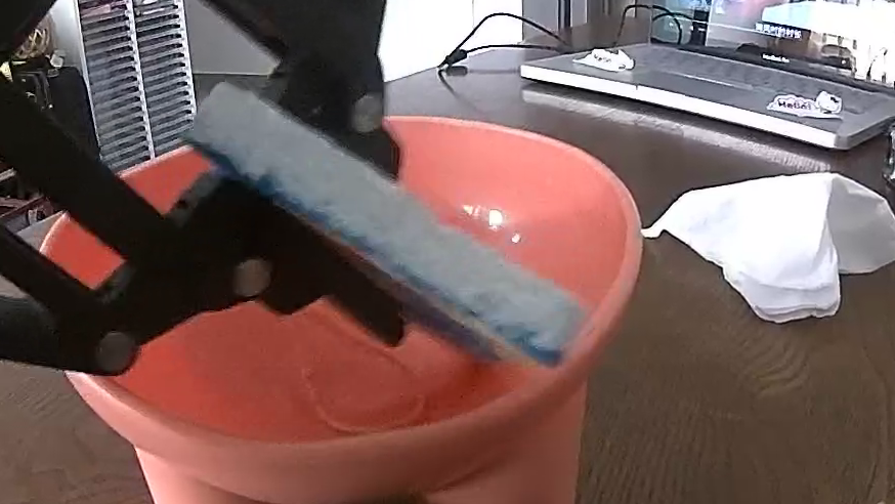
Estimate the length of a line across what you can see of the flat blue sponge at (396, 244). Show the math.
Actual size: about 6.4 cm
Edge pixels: (202, 119), (566, 354)
Apparent size = sqrt((566 - 202)^2 + (354 - 119)^2) = 433 px
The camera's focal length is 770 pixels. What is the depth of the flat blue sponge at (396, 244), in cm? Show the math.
Depth = focal length * actual size / apparent size = 770 * 6.4 / 433 = 11.4 cm
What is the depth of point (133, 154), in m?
2.872
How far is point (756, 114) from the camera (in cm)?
51.1
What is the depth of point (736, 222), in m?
0.320
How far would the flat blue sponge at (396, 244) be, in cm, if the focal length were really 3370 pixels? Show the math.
Depth = focal length * actual size / apparent size = 3370 * 6.4 / 433 = 49.8 cm
